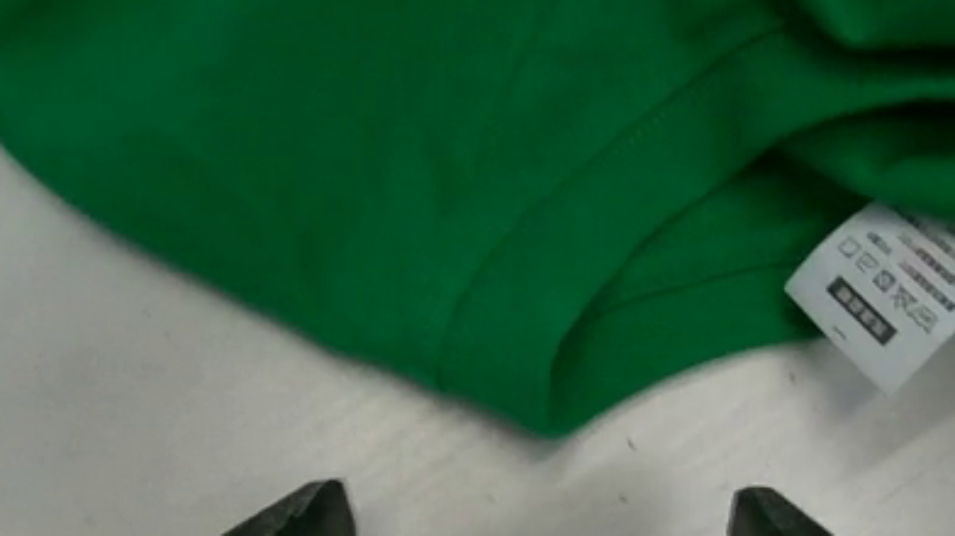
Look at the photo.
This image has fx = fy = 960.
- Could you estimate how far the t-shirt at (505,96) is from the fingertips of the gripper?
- The fingertips are 3.2 inches from the t-shirt.
